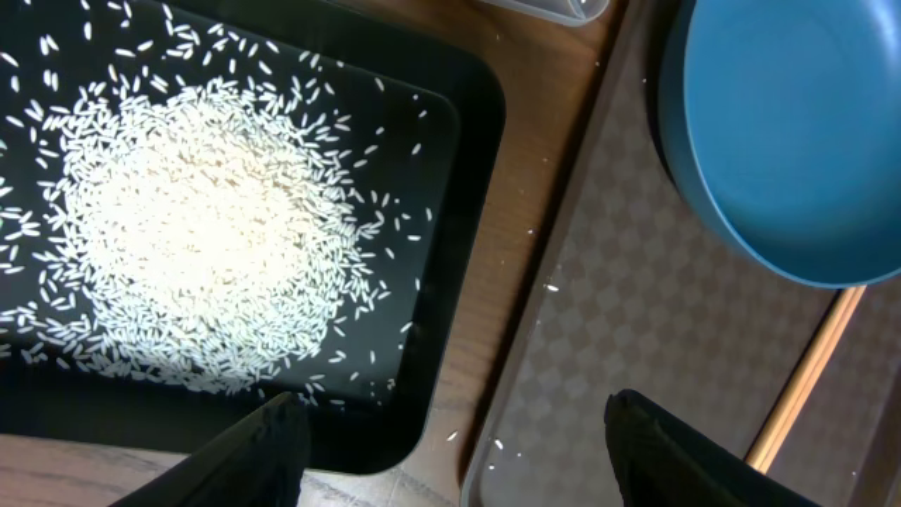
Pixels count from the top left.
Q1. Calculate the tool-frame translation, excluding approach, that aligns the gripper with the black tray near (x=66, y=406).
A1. left 165 millimetres, then down 71 millimetres

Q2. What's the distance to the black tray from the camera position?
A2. 193 millimetres

